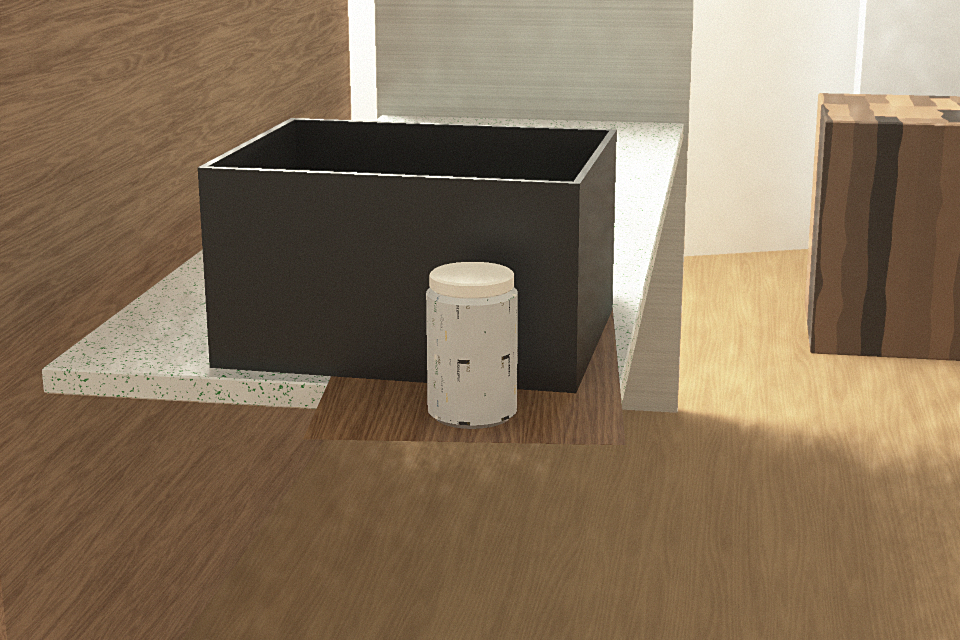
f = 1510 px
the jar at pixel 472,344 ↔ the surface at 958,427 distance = 2.0 m
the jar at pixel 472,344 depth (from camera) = 1.4 m
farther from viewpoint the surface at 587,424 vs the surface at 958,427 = The surface at 958,427
